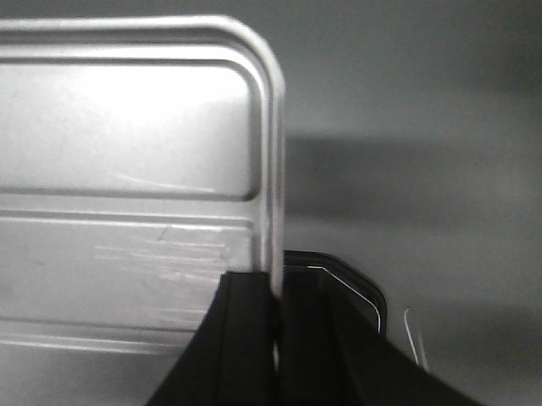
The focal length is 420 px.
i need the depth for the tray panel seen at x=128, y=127 ~0.120m.
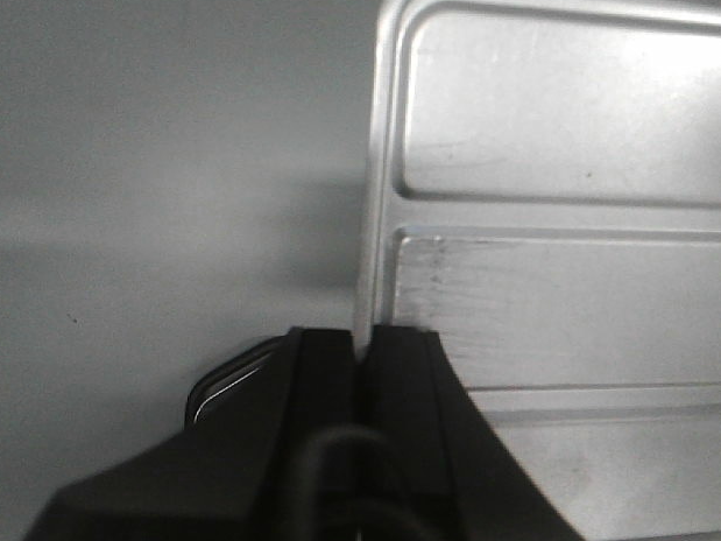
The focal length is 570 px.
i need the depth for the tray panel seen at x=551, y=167 ~0.137m.
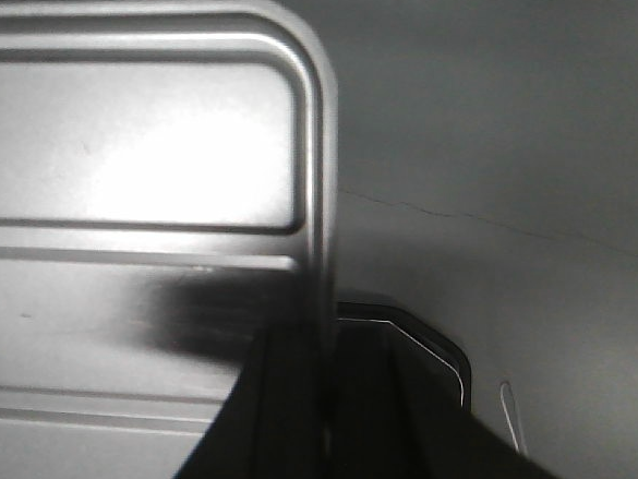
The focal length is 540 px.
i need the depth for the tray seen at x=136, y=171 ~0.115m.
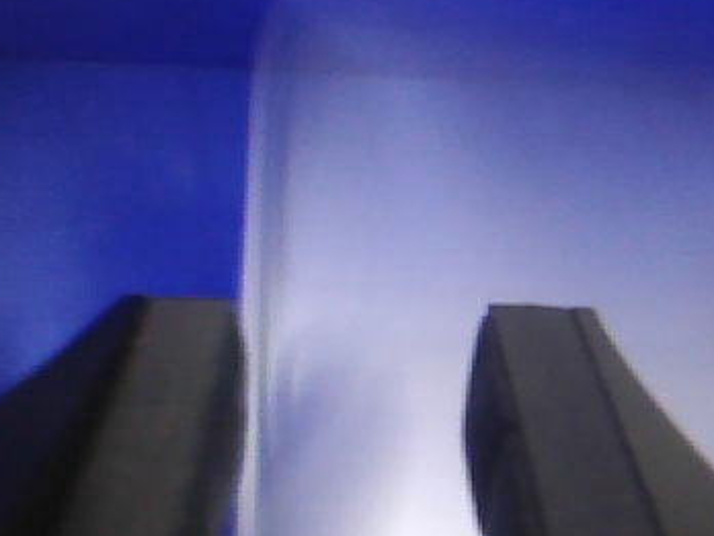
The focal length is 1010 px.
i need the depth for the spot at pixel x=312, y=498 ~0.271m.
